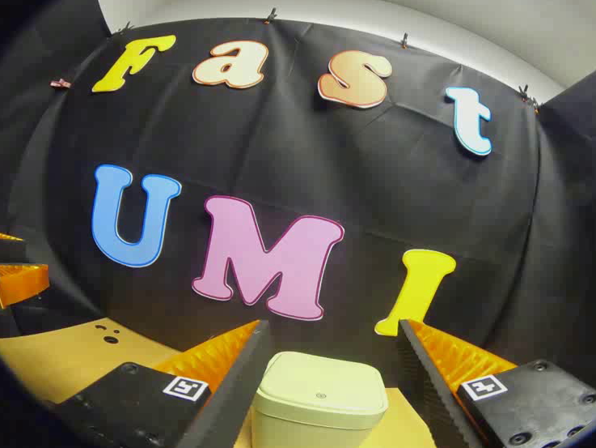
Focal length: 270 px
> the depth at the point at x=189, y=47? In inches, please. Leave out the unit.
22.7
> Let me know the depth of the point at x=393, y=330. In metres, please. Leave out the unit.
0.615
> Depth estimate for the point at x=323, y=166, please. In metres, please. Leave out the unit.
0.611
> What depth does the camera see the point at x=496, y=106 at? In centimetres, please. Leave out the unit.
60.8
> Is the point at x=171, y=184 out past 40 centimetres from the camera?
Yes
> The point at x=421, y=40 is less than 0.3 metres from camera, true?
No
